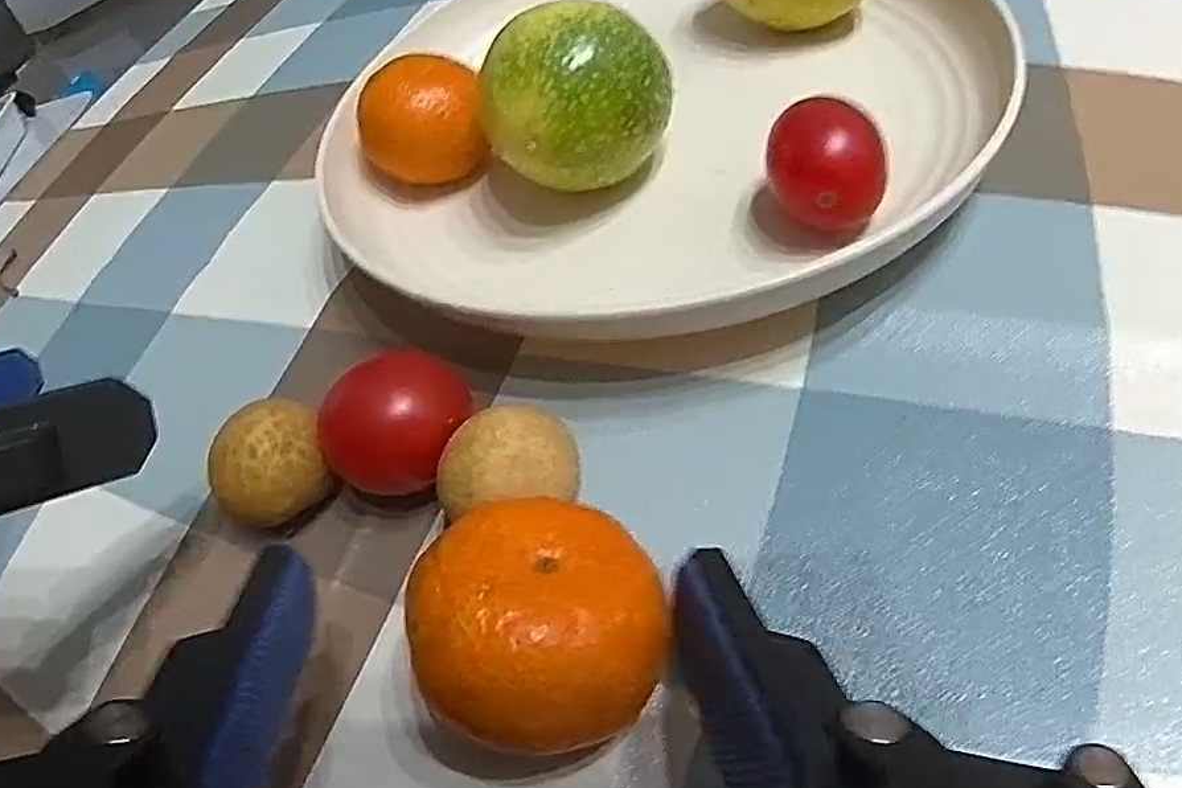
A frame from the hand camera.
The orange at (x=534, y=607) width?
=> About 39 mm, judging by the image.
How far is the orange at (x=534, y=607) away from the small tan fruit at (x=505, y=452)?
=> Somewhere around 37 mm.
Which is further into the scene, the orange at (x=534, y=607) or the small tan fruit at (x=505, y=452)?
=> I think the small tan fruit.
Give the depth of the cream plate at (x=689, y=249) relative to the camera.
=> 186 mm, roughly.
